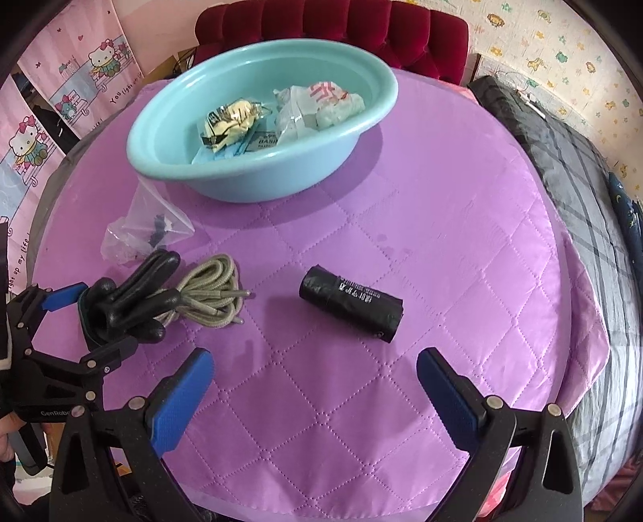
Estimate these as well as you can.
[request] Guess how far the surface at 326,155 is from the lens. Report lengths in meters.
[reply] 0.181 m
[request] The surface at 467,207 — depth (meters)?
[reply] 0.215 m
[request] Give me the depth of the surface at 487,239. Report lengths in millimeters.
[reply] 202 mm
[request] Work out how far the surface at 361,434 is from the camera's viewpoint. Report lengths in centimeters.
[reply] 16.2 cm
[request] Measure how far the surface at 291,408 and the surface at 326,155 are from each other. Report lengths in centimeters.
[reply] 20.1 cm
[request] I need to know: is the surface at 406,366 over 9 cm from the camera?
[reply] yes
